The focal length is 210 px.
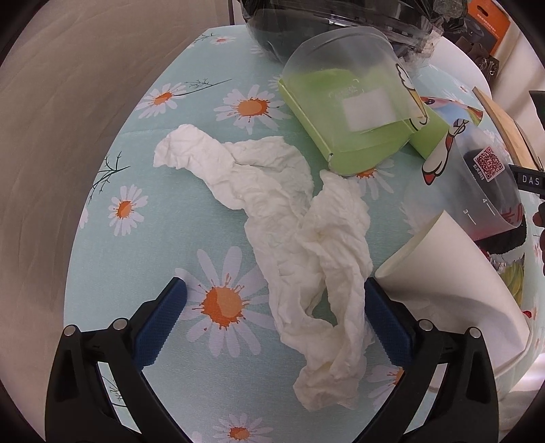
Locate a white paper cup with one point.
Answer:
(450, 293)

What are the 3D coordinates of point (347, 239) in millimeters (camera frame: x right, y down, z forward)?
(36, 8, 95)

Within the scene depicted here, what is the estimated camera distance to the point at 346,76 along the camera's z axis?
0.076 meters

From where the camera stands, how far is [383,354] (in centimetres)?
9.6

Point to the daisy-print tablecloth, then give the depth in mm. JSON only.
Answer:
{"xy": [143, 259], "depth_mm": 117}

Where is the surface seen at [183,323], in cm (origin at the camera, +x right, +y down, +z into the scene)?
(-5.2, 5.9, 10.4)

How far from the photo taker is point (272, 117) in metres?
0.156

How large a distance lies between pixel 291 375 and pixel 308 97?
153 mm

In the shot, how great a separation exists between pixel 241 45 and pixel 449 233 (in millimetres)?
318

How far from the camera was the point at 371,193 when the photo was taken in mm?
133

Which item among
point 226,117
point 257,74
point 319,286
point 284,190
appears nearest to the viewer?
point 319,286

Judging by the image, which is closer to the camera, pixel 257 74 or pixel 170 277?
pixel 170 277

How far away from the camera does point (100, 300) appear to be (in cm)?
10.5

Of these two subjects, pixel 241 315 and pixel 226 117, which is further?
pixel 226 117

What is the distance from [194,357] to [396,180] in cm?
18.2

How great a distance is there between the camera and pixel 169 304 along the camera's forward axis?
87 mm

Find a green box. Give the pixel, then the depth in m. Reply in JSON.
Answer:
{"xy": [375, 143], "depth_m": 0.101}

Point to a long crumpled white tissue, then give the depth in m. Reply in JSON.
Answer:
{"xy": [290, 232], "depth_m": 0.113}

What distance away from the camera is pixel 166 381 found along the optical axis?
90 millimetres

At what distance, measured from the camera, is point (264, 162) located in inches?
5.24

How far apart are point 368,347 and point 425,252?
0.069 metres

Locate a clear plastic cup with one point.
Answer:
[347, 99]
